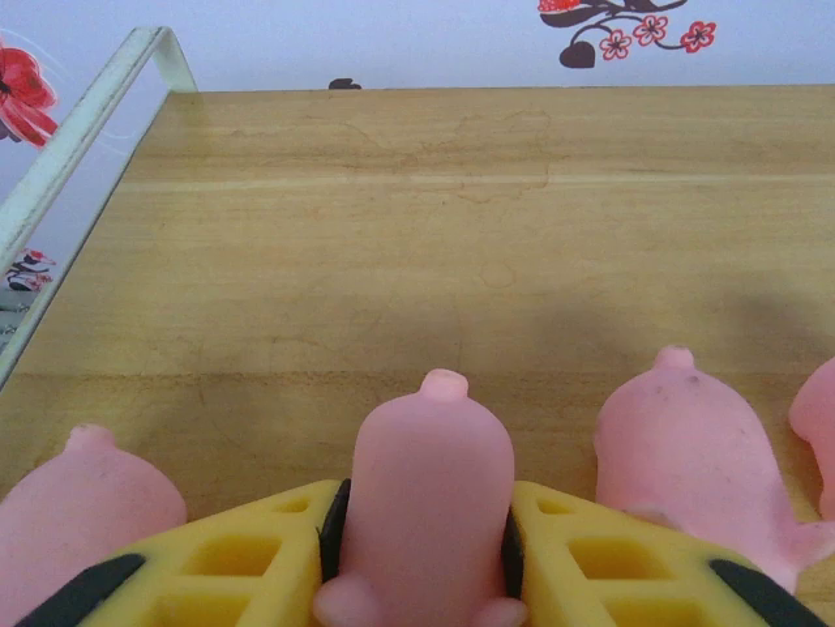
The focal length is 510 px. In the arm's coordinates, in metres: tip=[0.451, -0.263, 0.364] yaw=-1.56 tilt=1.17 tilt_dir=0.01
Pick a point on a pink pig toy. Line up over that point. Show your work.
Pink pig toy: pixel (429, 470)
Spot straight below the gripper: (423, 473)
Error right in the image ≈ 0.001 m
Error up in the image ≈ -0.007 m
Image right, in the arm's axes = (cos(yaw), sin(yaw)) = (cos(-1.56), sin(-1.56)) = (0.011, -1.000)
Image up, in the arm's axes = (-sin(yaw), cos(yaw)) = (1.000, 0.011)
Move = error right · image right + error up · image up = 0.001 · (0.011, -1.000) + (-0.007) · (1.000, 0.011) = (-0.007, -0.001) m
Target = tip + move = (0.451, -0.263) + (-0.007, -0.001) = (0.444, -0.264) m
Length of the move = √((-0.007)² + (-0.001)²) = 0.007 m
Lined up already (within 0.02 m)? 0.007 < 0.02, so yes
